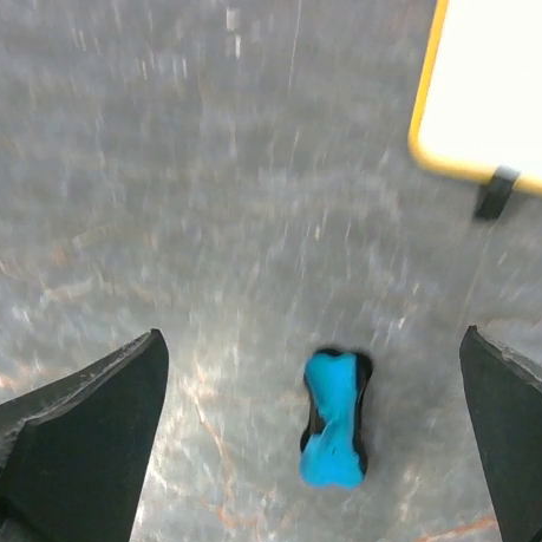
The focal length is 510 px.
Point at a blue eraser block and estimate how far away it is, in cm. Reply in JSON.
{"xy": [338, 371], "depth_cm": 29.2}
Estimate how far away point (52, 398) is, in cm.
9.3
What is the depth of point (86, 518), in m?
0.097
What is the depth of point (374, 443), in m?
0.304
